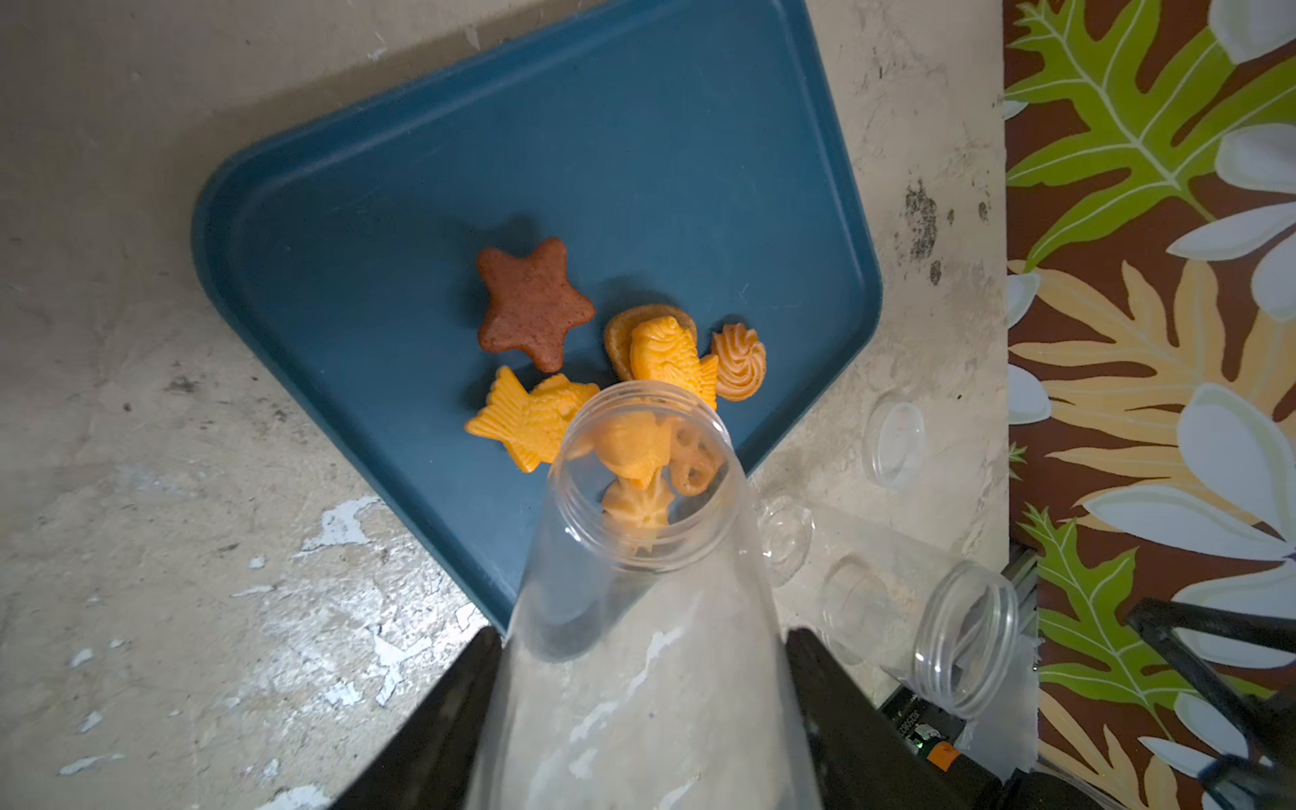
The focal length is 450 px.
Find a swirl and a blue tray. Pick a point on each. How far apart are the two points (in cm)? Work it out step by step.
Swirl: at (740, 349), depth ≈ 24.6 cm
Blue tray: at (641, 133), depth ≈ 21.8 cm
Offset across the image ≈ 10.8 cm
Depth offset = 24.6 − 21.8 = 2.8 cm
Straight-line distance = √(offset across the image² + depth offset²) = √(10.8² + 2.8²) = 11.2 cm
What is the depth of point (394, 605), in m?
0.182
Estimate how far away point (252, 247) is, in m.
0.147
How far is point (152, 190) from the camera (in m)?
0.136
